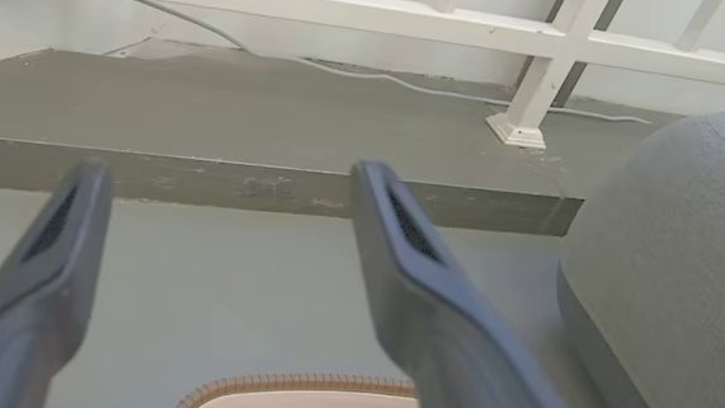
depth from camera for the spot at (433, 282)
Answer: About 8.3 centimeters from the camera.
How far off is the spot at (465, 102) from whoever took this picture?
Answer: Around 110.0 centimeters.
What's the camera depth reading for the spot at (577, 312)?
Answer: The spot at (577, 312) sits about 73.9 centimeters away.
